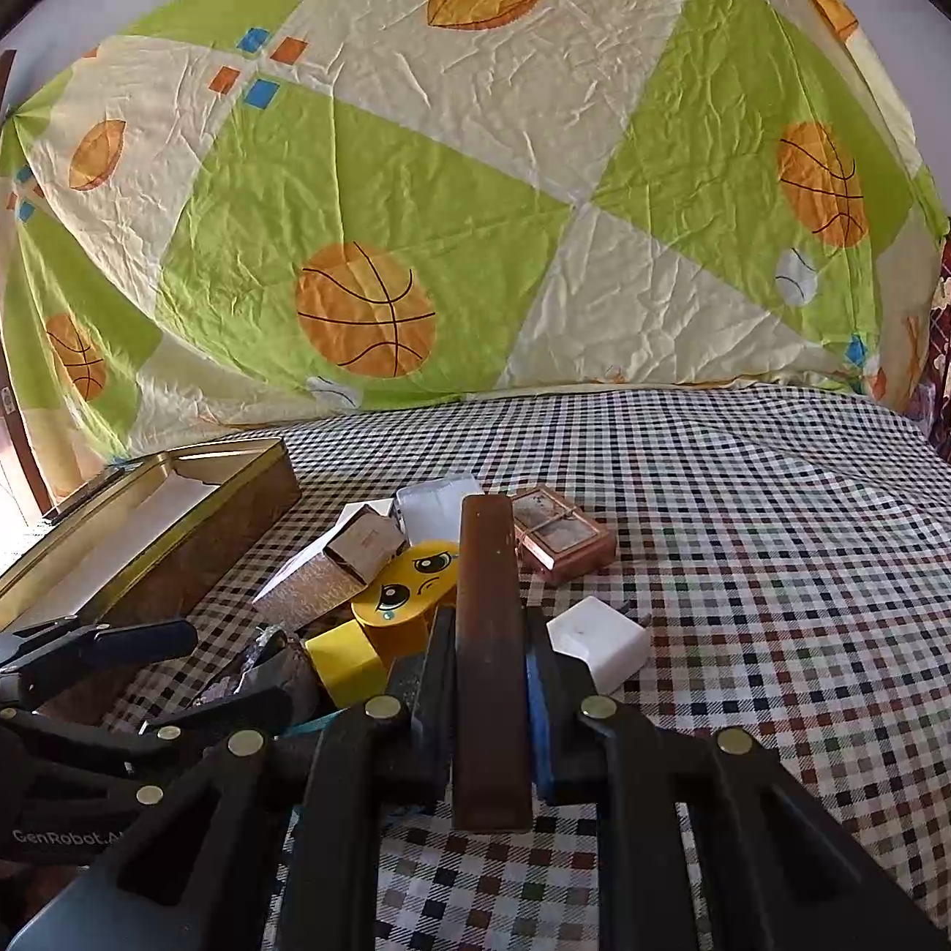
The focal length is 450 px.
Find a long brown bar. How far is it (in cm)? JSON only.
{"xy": [493, 770], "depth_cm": 7.9}
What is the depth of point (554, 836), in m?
0.11
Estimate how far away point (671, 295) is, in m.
0.40
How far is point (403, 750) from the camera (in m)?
0.07
